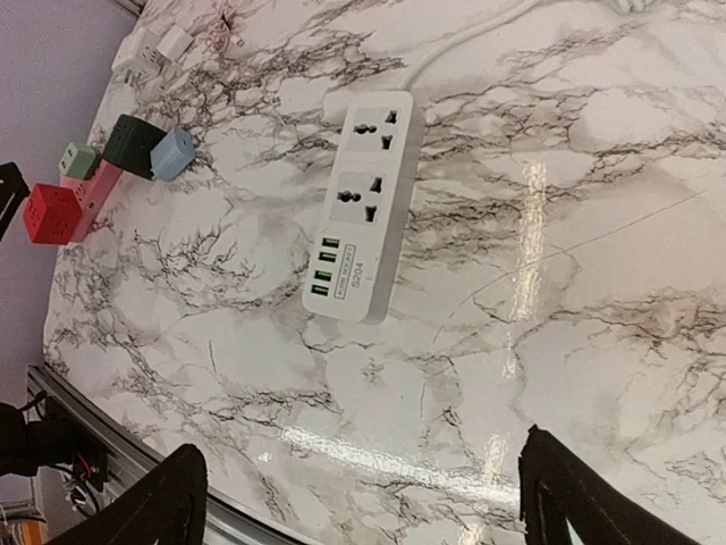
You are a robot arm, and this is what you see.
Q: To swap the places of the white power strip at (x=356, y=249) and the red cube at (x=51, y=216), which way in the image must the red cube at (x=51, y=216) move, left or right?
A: Right.
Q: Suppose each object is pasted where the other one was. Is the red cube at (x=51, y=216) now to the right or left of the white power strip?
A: Right.
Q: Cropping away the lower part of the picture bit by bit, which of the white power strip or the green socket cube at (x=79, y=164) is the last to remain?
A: The green socket cube.
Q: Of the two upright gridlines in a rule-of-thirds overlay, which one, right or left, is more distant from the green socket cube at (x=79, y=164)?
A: Right.
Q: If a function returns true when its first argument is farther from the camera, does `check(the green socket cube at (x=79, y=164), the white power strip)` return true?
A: Yes.
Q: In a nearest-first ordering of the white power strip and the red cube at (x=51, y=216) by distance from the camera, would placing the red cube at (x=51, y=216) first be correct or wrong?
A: Wrong.
